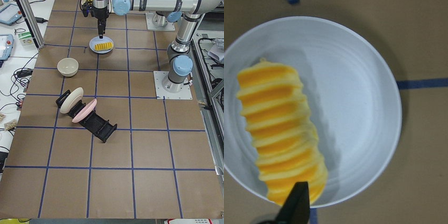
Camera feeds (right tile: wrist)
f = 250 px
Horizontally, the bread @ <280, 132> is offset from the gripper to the left.
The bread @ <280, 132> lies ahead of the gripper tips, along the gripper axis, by 0.07 metres.
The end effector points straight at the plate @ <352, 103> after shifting 0.02 metres left and 0.04 metres up.
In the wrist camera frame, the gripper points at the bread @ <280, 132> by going up.
